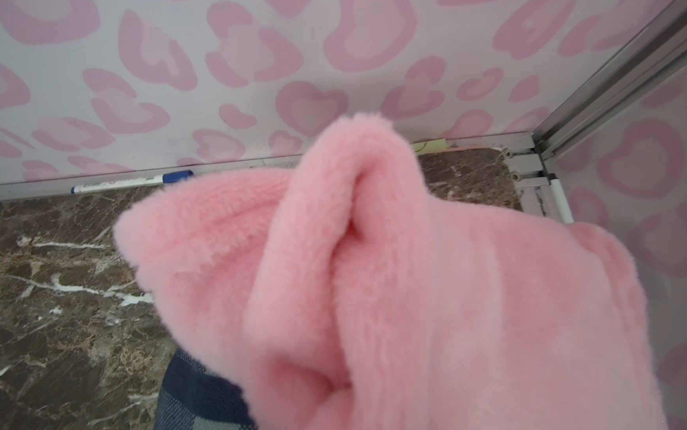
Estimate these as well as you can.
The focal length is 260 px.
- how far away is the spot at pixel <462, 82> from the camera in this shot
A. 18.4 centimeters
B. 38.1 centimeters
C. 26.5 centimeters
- C
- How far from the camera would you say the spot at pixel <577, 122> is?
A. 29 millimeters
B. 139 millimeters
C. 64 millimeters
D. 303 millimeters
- D
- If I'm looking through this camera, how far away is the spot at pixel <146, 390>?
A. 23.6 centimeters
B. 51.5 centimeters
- A
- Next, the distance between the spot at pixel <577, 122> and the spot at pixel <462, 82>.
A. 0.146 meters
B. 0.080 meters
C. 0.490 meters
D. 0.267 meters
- A
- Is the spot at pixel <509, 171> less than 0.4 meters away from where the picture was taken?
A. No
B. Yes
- B
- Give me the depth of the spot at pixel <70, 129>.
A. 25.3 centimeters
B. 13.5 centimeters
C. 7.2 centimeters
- A
